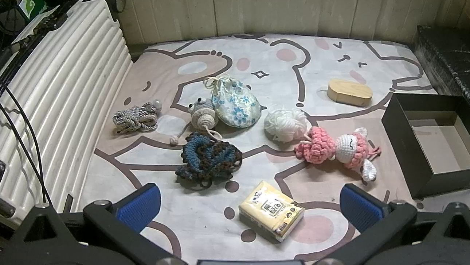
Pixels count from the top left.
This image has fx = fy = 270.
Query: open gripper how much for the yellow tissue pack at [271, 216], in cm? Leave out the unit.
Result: 7
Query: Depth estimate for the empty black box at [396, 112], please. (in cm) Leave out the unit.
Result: 42
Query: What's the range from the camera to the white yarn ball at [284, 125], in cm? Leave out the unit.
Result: 42
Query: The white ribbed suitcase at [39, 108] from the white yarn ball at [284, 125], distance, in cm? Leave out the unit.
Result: 38
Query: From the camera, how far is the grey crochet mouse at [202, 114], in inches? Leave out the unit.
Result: 17
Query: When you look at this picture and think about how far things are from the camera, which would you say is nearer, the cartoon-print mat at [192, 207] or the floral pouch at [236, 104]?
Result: cartoon-print mat
